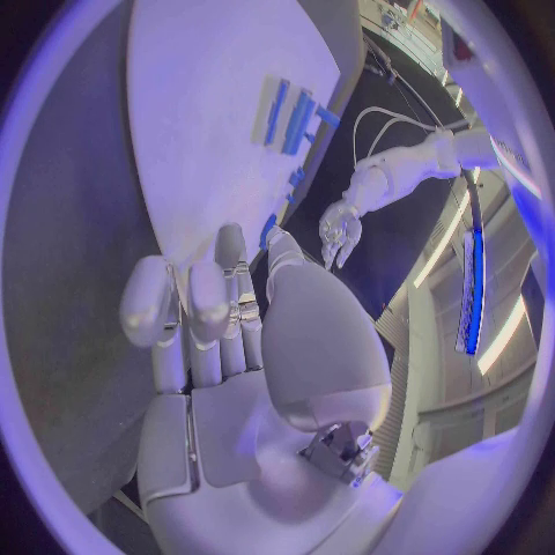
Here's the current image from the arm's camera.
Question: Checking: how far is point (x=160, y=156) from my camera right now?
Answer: The depth is 6 centimeters.

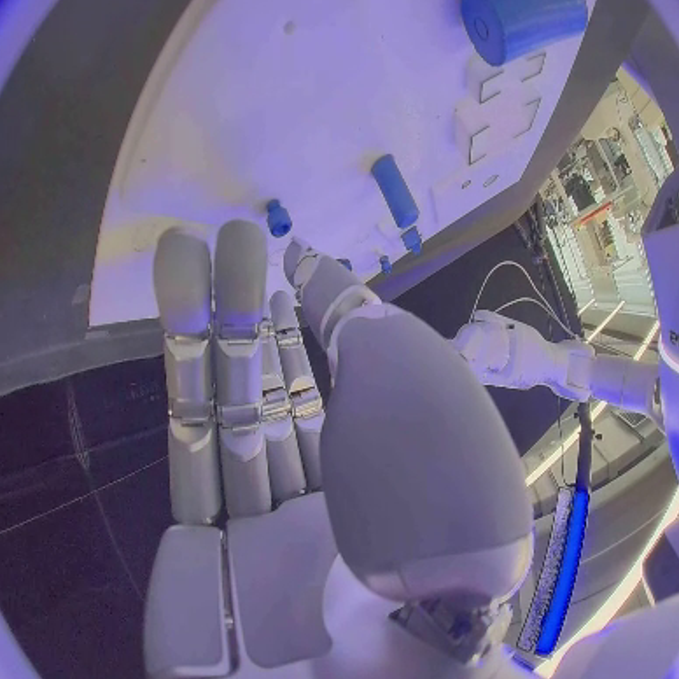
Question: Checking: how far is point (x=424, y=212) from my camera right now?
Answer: The depth is 26 centimeters.

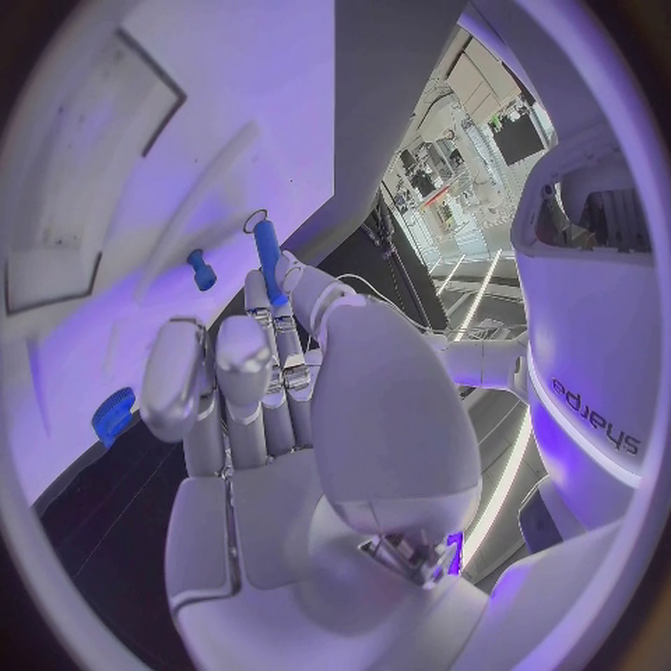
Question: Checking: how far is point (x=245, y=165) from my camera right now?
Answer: The depth is 8 centimeters.

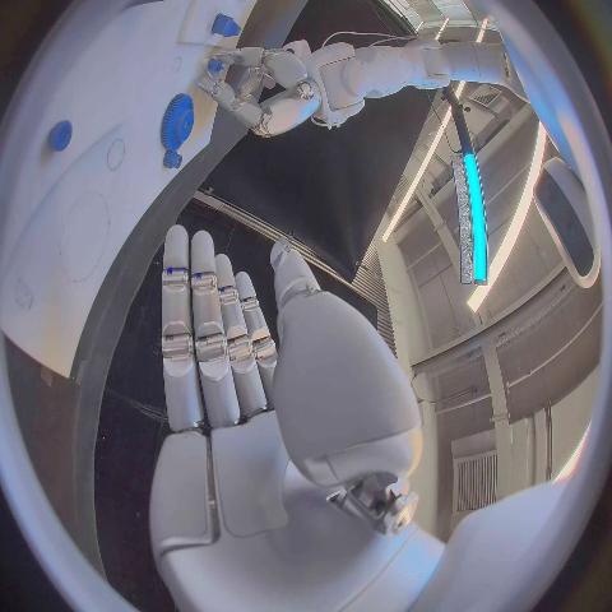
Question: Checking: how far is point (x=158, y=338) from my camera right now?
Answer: The depth is 53 centimeters.

